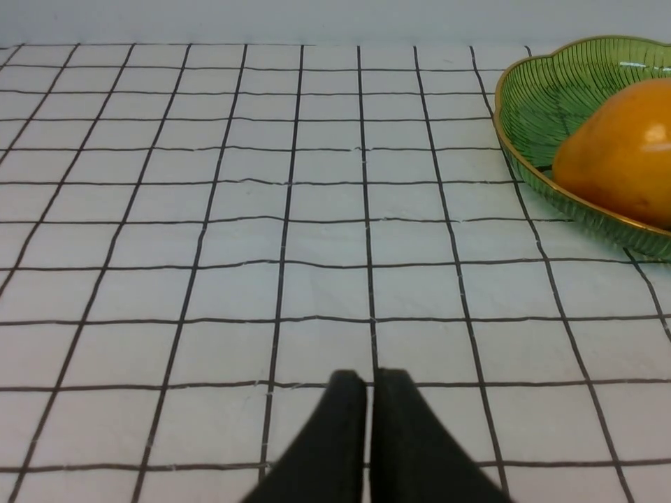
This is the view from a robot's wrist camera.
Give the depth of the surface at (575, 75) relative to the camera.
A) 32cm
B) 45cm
B
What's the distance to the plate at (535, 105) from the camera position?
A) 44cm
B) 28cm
A
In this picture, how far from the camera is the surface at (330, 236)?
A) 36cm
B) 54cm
A
